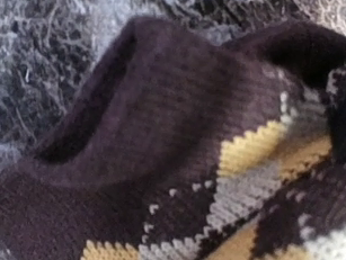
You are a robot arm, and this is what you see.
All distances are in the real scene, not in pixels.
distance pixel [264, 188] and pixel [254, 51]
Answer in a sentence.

I get 0.034 metres.

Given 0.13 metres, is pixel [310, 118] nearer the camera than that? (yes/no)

Yes

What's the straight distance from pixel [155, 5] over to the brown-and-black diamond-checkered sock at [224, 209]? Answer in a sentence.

The distance is about 0.050 metres.

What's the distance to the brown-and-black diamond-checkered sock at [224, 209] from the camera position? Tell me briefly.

Estimated at 0.077 metres.

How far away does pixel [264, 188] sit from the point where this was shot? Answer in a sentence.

Its depth is about 0.075 metres.

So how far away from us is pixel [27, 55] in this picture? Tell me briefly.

Roughly 0.083 metres from the viewpoint.

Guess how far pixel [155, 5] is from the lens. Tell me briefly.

Around 0.090 metres.

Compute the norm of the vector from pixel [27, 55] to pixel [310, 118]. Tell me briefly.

roughly 0.063 metres

